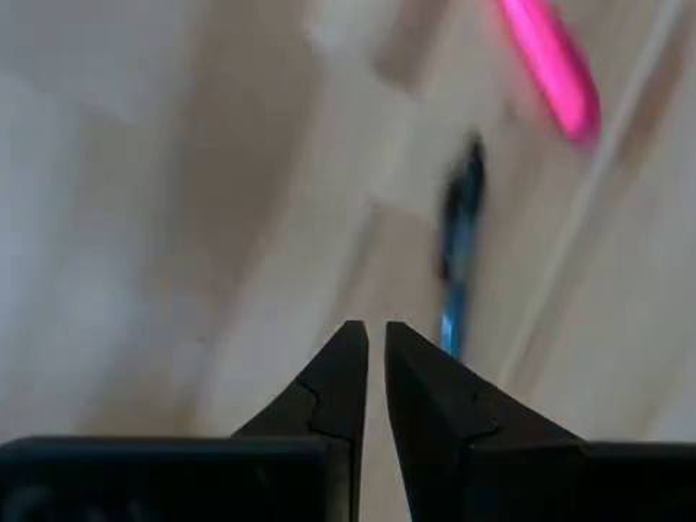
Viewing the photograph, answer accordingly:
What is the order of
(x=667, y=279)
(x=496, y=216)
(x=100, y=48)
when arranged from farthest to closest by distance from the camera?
(x=667, y=279)
(x=496, y=216)
(x=100, y=48)

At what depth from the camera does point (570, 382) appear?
21.4 cm

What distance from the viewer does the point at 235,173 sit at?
0.165 m

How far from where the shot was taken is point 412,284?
18.8 cm

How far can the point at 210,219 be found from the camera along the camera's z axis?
166mm

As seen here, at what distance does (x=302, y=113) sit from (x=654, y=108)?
0.149 m

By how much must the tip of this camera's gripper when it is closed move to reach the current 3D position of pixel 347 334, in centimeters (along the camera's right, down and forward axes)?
(-0.8, -0.5, -1.1)

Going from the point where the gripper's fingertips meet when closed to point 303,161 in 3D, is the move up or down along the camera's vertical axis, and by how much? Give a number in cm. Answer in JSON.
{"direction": "up", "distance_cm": 5.6}

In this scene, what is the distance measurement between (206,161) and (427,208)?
0.275 ft

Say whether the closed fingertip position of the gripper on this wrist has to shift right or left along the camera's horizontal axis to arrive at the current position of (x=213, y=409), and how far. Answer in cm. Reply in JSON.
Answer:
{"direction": "left", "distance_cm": 6.0}

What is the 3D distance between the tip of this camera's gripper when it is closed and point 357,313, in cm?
7.6

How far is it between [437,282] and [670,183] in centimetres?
11.5

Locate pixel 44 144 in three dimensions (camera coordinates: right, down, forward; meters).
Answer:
(-0.099, -0.038, 0.150)

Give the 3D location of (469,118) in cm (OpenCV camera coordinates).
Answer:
(4.6, -5.5, 18.1)

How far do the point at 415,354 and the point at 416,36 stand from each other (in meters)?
0.130

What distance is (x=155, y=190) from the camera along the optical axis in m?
0.160

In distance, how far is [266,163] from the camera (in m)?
0.167

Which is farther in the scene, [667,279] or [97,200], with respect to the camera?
[667,279]

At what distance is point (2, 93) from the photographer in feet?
0.476

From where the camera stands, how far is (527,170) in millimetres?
191

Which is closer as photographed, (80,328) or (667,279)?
(80,328)

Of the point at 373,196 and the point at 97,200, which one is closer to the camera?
the point at 97,200

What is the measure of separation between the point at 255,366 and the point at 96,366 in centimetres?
5.7

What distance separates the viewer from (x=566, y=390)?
0.215m

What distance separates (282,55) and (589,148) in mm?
129

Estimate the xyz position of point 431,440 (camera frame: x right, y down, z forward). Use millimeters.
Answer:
(13, 28, 74)

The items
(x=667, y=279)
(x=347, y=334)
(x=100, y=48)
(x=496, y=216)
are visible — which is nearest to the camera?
(x=347, y=334)
